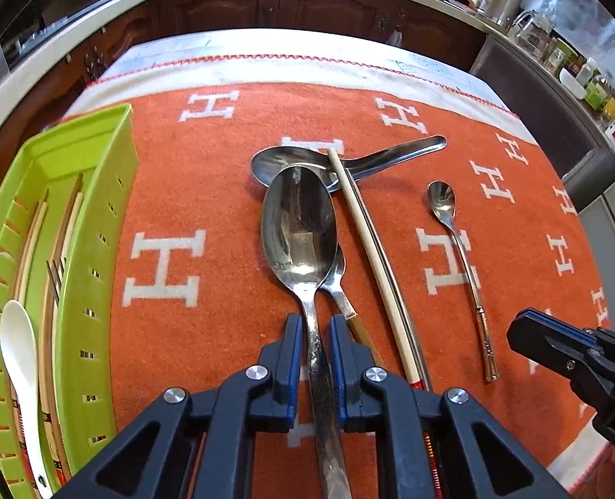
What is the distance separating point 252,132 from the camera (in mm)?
182

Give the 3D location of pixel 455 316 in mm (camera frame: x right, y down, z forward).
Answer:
(89, 40, 139)

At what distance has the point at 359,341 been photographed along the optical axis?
0.400ft

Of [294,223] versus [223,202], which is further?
[223,202]

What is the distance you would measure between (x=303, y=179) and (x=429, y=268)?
0.092m

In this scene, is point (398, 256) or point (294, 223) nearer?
point (294, 223)

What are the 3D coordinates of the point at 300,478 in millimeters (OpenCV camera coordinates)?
(-4, 109, 92)

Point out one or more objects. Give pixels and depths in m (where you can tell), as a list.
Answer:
- large steel spoon [299,227]: 0.128 m
- small teaspoon [441,198]: 0.167 m
- orange cloth [207,171]: 0.161 m
- white spoon [21,339]
- serving spoon [380,155]: 0.160 m
- green tray [100,205]: 0.104 m

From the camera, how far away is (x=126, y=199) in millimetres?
142

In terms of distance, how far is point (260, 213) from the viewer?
0.152 meters

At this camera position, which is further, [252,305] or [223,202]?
[223,202]

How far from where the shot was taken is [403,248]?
0.506ft

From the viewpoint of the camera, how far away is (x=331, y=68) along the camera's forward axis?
24.6 centimetres

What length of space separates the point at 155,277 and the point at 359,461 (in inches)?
5.60

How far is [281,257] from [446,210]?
0.120 meters

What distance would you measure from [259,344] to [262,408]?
54mm

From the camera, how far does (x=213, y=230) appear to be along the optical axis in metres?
0.144

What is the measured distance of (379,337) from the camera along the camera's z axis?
129 mm
